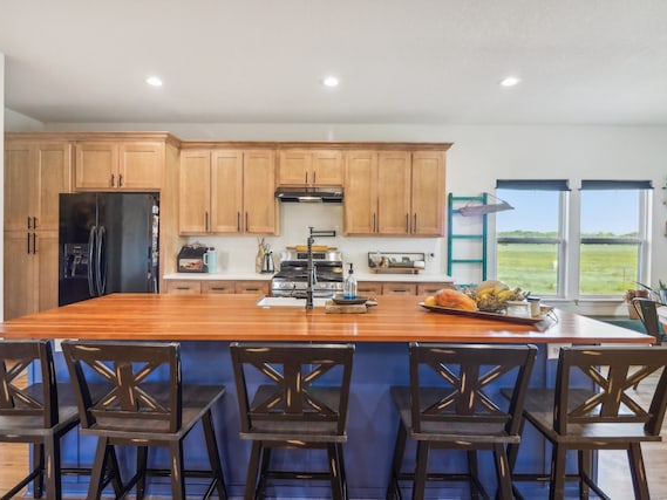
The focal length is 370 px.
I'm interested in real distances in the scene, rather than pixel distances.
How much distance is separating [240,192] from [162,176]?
82cm

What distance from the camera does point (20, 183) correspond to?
3843 millimetres

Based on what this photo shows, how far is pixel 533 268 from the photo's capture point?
184 inches

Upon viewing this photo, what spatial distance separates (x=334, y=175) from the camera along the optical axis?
13.6 ft

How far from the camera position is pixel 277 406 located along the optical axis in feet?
4.91

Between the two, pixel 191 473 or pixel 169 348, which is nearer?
pixel 169 348

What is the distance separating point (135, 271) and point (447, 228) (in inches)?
138

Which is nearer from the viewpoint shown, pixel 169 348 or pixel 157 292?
pixel 169 348

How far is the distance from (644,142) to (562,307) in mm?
2237

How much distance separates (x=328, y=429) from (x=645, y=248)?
16.8ft

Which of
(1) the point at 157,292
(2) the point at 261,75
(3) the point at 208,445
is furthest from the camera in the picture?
(1) the point at 157,292

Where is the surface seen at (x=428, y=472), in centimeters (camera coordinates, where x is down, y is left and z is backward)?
(111, -47, -183)

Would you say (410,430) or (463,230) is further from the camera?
(463,230)

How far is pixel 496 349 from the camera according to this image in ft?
4.14

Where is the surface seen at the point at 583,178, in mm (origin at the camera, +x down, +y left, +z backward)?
(-877, -3057, -4537)

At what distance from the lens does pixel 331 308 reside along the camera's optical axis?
200cm

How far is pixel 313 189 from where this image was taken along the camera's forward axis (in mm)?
4123

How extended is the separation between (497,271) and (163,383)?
4.14 meters

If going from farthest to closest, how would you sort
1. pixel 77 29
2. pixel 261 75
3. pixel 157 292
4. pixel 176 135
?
pixel 176 135 > pixel 157 292 > pixel 261 75 > pixel 77 29

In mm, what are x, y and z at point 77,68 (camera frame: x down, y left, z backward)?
(-1497, 2106, -3015)

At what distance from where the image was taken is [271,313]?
197cm

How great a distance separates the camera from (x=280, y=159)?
13.6 ft

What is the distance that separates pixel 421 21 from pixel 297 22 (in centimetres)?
79
